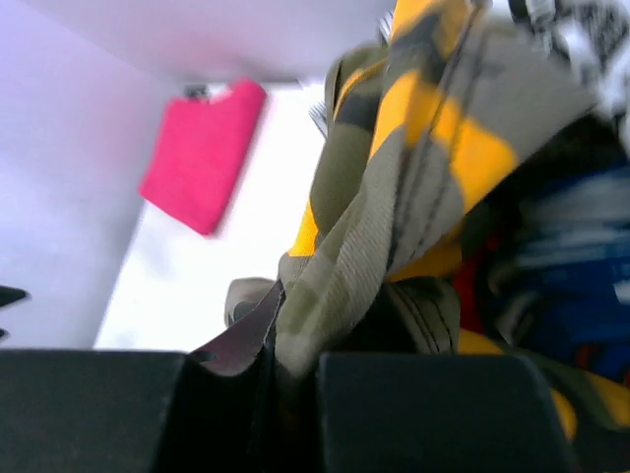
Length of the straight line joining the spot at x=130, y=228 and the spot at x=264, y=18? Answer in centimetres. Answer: About 67.9 cm, straight-line.
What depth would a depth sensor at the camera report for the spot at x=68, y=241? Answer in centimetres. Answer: 88.2 cm from the camera.
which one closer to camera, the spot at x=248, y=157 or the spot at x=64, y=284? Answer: The spot at x=248, y=157, it seems.
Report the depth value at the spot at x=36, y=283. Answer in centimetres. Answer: Its depth is about 86.4 cm.
